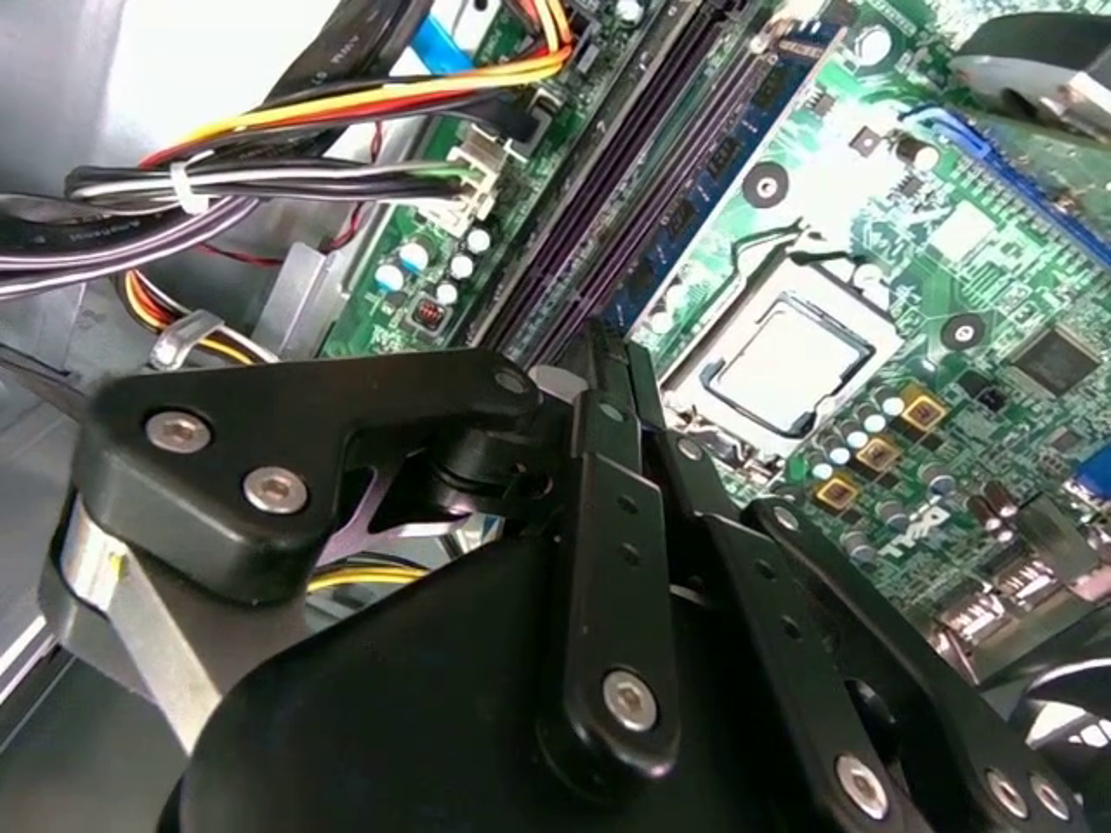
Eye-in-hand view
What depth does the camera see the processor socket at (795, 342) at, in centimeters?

19.7

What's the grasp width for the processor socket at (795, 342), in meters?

0.055

